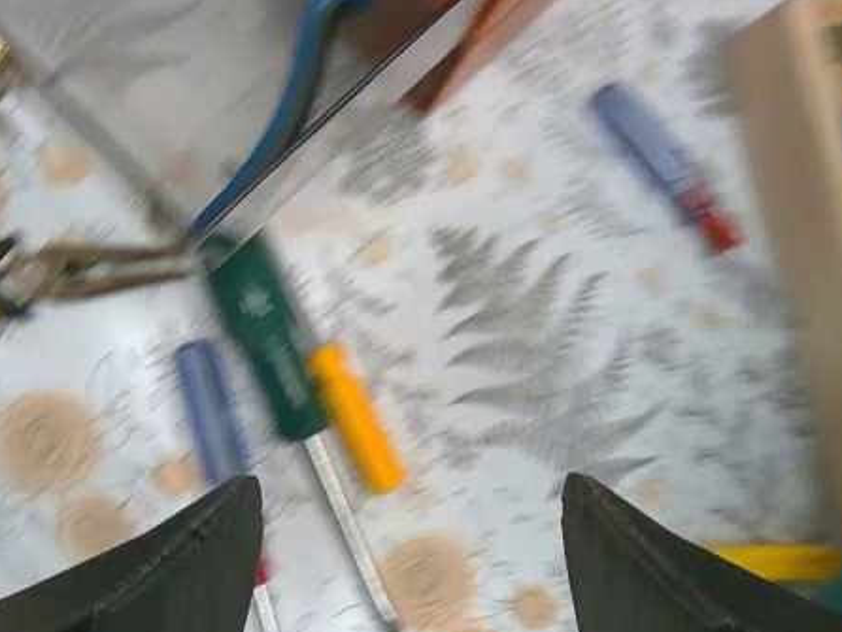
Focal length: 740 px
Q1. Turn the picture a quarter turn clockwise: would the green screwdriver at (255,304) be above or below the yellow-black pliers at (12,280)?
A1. Below

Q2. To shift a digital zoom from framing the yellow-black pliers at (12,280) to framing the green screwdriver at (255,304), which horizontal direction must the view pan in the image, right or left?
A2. Right

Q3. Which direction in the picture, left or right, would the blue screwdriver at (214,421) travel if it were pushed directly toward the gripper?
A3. Right

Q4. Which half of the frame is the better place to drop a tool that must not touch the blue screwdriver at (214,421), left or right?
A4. Right

